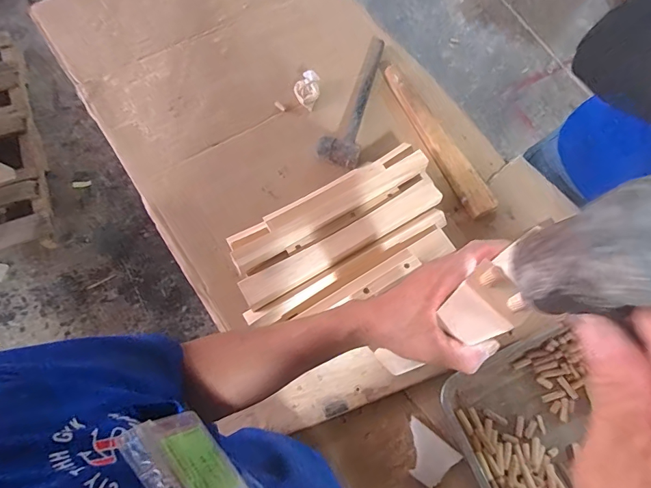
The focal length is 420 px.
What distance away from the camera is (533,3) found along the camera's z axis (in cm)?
210.2

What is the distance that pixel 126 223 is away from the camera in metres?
1.562

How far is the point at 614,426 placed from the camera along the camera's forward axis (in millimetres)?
166

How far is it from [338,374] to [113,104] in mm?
661

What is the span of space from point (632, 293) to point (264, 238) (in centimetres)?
56.0

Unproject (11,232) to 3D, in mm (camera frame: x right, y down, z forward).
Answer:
(-1033, -37, 1424)

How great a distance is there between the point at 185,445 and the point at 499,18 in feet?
7.677

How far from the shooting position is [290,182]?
77.4 centimetres

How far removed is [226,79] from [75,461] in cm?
78.3

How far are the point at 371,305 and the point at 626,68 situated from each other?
494 mm

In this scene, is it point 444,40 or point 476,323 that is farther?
point 444,40

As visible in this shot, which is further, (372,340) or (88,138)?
(88,138)

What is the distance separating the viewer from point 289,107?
84.7 centimetres

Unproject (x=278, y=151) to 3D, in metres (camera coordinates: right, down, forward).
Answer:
(-0.087, -0.174, 0.794)

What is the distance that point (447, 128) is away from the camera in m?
0.840

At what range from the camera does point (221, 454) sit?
0.307 metres

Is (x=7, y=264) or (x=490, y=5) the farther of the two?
(x=490, y=5)

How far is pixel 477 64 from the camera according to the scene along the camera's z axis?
6.329ft

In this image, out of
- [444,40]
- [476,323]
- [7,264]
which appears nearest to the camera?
[476,323]

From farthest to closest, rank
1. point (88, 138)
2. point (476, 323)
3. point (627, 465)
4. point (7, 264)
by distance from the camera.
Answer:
point (88, 138) > point (7, 264) > point (476, 323) > point (627, 465)

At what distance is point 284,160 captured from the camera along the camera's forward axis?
0.782 m

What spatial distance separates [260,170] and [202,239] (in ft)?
0.538

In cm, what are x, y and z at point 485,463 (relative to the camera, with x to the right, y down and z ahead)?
(23.5, 32.2, 60.6)
